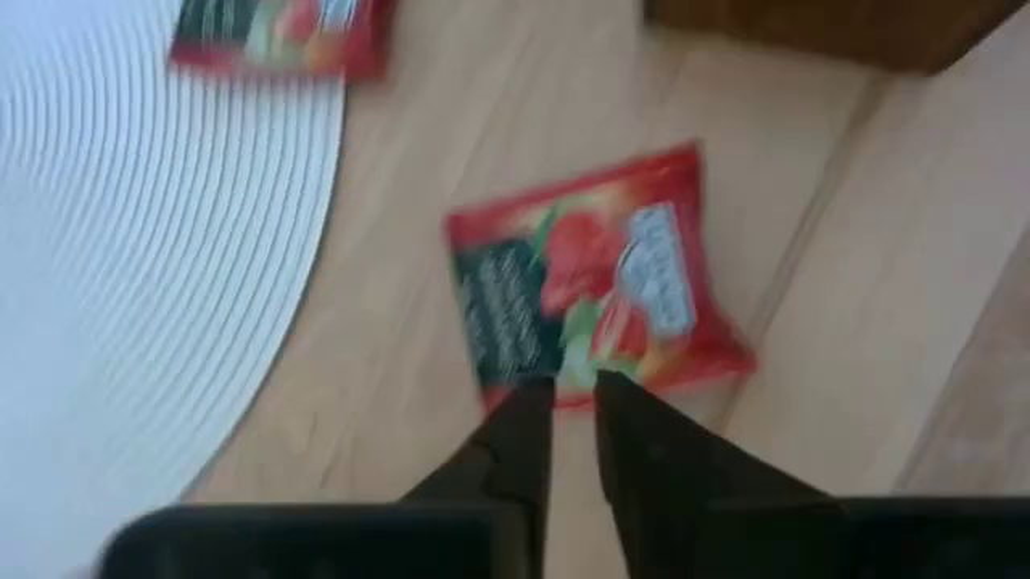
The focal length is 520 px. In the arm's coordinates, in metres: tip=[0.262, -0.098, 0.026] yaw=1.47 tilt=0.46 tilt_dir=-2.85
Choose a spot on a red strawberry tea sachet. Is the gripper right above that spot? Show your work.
Red strawberry tea sachet: at (581, 271)
Going straight down, the gripper lands at: (579, 374)
Gap right in the image ≈ 0.000 m
Gap up in the image ≈ 0.028 m
Image right, in the arm's axes = (cos(yaw), sin(yaw)) = (cos(1.47), sin(1.47)) = (0.101, 0.995)
Image up, in the arm's axes = (-sin(yaw), cos(yaw)) = (-0.995, 0.101)
Move = gap right × image right + gap up × image up = 0.000 × (0.101, 0.995) + 0.028 × (-0.995, 0.101) = (-0.028, 0.003) m
Goal = tip + move = (0.262, -0.098) + (-0.028, 0.003) = (0.234, -0.095) m
Distance to move = √((-0.028)² + 0.003²) = 0.028 m
Lined up (within 0.02 m)? 0.028 ≥ 0.02, so no
